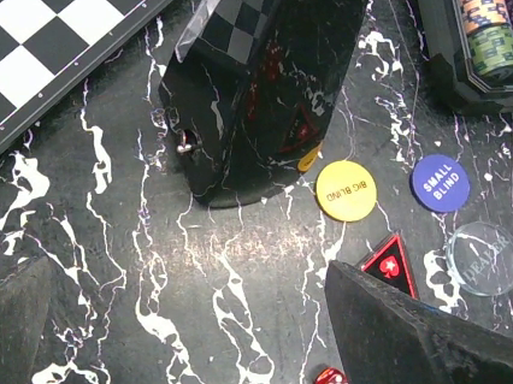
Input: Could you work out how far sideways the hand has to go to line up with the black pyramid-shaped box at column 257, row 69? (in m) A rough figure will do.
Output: The left/right gap between the gripper fingers and the black pyramid-shaped box at column 257, row 69 measures 0.03 m to the right.
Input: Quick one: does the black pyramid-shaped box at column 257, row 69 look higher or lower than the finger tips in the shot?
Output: The black pyramid-shaped box at column 257, row 69 is higher in the shot.
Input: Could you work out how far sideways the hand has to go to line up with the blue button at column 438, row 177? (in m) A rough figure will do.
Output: The left/right gap between the gripper fingers and the blue button at column 438, row 177 measures 0.20 m to the right.
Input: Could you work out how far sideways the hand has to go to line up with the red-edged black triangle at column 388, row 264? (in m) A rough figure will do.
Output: The left/right gap between the gripper fingers and the red-edged black triangle at column 388, row 264 measures 0.15 m to the right.
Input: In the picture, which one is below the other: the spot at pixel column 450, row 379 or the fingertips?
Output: In the picture, the spot at pixel column 450, row 379 is below the fingertips.
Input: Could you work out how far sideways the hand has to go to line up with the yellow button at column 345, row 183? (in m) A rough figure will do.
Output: The left/right gap between the gripper fingers and the yellow button at column 345, row 183 measures 0.12 m to the right.
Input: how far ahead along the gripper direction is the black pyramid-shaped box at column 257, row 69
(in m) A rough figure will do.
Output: Only counting the approach direction, the black pyramid-shaped box at column 257, row 69 is forward of the fingertip plane by 0.11 m.
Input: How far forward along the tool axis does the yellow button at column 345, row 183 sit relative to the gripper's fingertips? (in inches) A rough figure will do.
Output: The remaining forward travel before the fingers are even with the yellow button at column 345, row 183 is 7 in.
